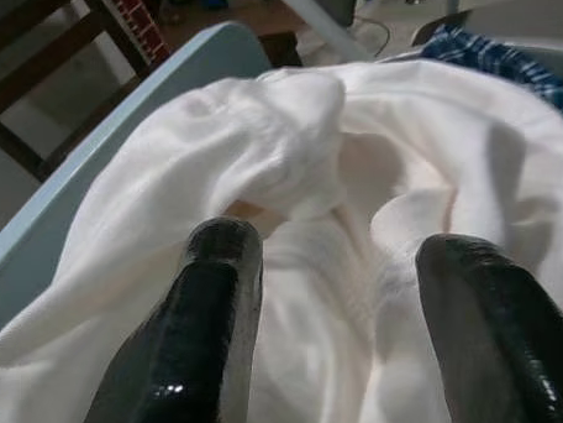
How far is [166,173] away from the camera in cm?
16.1

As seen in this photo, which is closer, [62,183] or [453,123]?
[453,123]

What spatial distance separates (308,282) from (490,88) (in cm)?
12.7

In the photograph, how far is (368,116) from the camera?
200 millimetres

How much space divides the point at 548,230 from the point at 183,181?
0.111 metres

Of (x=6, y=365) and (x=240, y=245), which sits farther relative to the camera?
(x=6, y=365)

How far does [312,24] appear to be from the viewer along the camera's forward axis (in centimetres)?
48.4

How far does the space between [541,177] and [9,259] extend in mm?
298

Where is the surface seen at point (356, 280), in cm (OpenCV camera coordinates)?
(2.3, 2.2, 15.5)

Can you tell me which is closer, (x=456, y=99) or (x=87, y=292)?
(x=87, y=292)

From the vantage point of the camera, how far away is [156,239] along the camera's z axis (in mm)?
153

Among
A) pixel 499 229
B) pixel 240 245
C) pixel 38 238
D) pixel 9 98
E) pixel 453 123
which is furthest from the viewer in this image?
pixel 9 98

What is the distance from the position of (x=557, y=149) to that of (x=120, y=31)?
1.139 metres

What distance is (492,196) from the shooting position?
0.141 m

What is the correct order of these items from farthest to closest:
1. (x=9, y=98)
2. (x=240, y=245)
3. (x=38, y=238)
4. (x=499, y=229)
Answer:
(x=9, y=98) → (x=38, y=238) → (x=499, y=229) → (x=240, y=245)

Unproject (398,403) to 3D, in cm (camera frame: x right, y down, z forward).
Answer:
(2.7, 4.6, 11.6)

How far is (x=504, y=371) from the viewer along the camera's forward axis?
0.062 meters

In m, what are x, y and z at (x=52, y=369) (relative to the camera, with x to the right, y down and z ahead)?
(-0.069, 0.047, 0.151)

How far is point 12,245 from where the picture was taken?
313mm

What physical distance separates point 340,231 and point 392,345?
0.160 feet

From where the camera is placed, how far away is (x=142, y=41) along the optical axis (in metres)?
1.223

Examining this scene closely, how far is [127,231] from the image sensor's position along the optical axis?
0.155 meters
